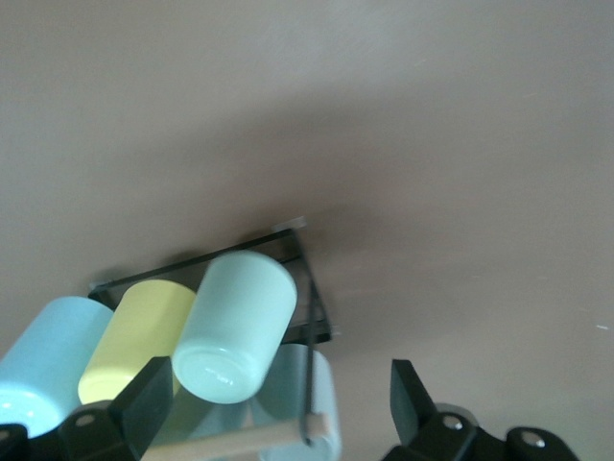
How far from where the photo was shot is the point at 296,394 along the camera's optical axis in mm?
291

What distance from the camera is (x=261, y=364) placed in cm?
22.8

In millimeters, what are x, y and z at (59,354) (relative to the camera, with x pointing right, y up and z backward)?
(-177, -87, -260)

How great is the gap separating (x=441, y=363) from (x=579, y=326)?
0.153 meters

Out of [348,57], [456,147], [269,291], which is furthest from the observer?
[456,147]

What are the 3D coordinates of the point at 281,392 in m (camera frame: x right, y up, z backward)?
(-0.022, -0.129, -0.297)

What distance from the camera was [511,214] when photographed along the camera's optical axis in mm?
351

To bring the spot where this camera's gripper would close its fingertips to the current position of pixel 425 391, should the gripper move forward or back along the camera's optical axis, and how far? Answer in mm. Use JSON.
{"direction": "back", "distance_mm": 41}

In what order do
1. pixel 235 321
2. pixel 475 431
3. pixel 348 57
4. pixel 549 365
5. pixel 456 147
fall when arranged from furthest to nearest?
pixel 549 365
pixel 456 147
pixel 348 57
pixel 235 321
pixel 475 431

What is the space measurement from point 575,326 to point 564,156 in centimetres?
19.5

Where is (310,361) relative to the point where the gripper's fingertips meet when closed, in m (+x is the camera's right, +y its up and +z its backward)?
(0.011, -0.037, -0.113)

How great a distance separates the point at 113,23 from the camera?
0.959 ft

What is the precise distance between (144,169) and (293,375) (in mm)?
225

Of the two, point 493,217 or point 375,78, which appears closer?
point 375,78

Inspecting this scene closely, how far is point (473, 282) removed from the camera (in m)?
0.380

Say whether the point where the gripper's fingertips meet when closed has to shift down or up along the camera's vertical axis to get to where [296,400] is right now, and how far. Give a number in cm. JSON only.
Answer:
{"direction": "down", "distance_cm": 7.1}

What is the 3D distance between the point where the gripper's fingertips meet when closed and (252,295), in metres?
0.090

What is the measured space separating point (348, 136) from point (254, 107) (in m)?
0.085

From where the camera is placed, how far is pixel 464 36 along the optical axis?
0.960ft

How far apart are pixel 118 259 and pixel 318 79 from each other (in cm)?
26.3

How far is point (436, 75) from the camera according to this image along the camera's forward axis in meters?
0.304

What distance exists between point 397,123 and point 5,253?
405 mm

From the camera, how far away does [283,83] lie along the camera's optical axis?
0.308 m

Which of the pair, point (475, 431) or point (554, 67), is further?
point (554, 67)

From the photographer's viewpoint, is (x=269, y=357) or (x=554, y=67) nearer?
(x=269, y=357)

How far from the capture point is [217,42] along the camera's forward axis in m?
0.297

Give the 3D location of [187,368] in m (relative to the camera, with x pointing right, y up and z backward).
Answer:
(-0.074, -0.083, -0.224)
